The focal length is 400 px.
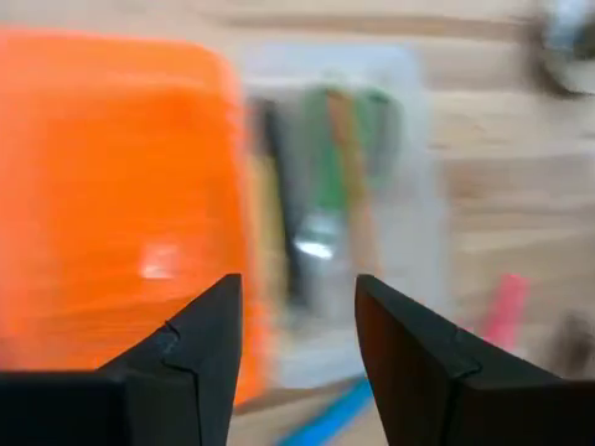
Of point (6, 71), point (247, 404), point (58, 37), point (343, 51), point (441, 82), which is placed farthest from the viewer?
point (441, 82)

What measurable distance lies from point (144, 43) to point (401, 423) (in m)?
0.225

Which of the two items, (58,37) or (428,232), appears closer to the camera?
(58,37)

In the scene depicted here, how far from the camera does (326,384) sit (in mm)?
299

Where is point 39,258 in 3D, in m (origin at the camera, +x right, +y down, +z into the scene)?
(-0.154, 0.021, 0.227)

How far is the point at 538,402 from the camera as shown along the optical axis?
1.80 inches

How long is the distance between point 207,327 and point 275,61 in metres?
0.252

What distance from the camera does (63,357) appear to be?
230 millimetres

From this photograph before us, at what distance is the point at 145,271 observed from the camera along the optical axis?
0.246 m

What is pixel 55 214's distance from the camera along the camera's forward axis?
0.229 meters

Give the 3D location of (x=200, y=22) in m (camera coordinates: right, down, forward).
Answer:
(-0.066, -0.136, 0.268)

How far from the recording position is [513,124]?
1.220 feet

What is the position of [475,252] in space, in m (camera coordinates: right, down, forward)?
(0.151, 0.025, 0.353)

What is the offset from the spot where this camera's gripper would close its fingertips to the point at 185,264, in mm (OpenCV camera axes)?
(-75, 7, 147)

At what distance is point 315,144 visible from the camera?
288 millimetres

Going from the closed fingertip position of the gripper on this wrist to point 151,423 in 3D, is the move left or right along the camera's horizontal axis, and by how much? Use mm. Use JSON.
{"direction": "left", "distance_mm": 17}

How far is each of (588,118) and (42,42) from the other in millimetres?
463

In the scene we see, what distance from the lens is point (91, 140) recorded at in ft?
0.768

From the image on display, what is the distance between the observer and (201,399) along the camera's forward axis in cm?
6.1

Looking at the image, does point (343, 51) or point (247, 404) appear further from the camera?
point (343, 51)

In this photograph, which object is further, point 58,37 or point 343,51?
point 343,51

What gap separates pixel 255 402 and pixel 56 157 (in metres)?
0.207

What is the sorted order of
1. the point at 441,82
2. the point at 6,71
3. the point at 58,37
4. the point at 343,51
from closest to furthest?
the point at 58,37 → the point at 6,71 → the point at 343,51 → the point at 441,82

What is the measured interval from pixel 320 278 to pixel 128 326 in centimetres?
13.4

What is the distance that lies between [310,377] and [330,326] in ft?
0.127

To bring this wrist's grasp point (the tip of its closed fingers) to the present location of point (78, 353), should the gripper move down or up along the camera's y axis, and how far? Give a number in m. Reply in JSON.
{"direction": "down", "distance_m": 0.059}

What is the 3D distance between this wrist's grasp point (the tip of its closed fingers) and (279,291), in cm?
16.9
